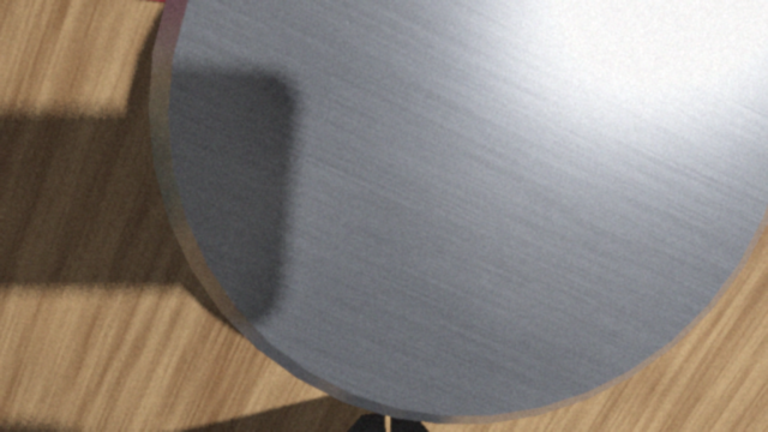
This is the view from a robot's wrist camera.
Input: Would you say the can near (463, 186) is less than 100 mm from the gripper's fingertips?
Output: Yes
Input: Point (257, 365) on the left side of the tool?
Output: Yes
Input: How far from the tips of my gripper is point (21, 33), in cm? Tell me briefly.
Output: Straight-line range from the fingertips to point (21, 33): 9.8 cm.
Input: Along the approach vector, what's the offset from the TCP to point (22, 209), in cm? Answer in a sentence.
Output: Along the gripper's pointing direction, point (22, 209) lies ahead of the fingertips by 1.2 cm.
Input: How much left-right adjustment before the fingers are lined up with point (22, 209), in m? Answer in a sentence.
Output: The left-right offset of point (22, 209) with respect to the end effector is 0.071 m left.
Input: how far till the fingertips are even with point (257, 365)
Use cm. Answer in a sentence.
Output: The approach depth from the fingertips to point (257, 365) is about 1.2 cm.
